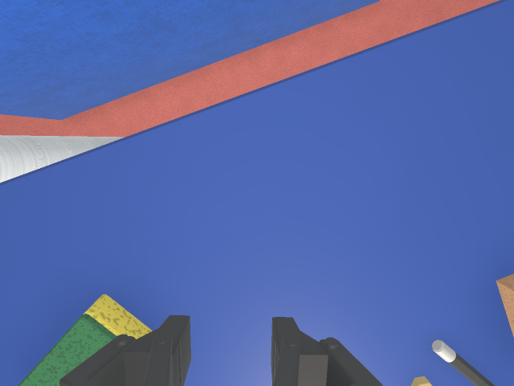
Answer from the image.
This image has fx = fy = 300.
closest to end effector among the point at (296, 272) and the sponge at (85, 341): the point at (296, 272)
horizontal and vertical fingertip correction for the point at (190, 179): 3 cm left, 6 cm up
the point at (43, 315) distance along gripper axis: 7 cm
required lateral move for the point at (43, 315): left
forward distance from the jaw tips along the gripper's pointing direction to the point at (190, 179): 8 cm
